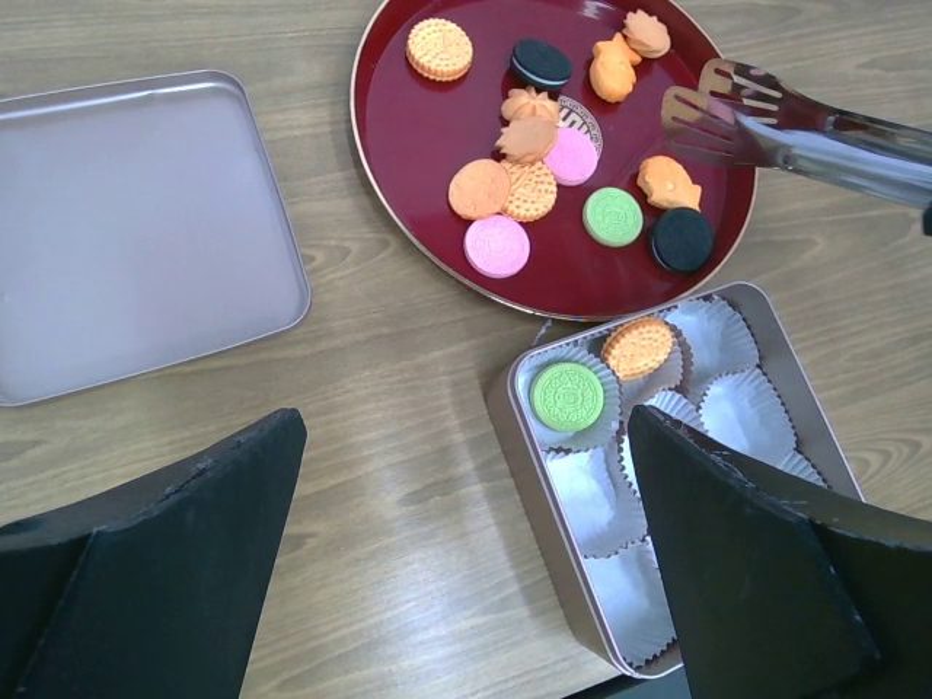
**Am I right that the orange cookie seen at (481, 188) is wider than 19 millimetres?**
yes

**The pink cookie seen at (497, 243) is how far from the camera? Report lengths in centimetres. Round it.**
38 centimetres

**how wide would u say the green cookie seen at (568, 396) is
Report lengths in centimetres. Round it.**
5 centimetres

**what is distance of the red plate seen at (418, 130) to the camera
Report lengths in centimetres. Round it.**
40 centimetres

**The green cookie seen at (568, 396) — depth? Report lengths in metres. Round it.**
0.35 metres

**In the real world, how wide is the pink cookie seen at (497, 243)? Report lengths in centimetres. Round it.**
4 centimetres

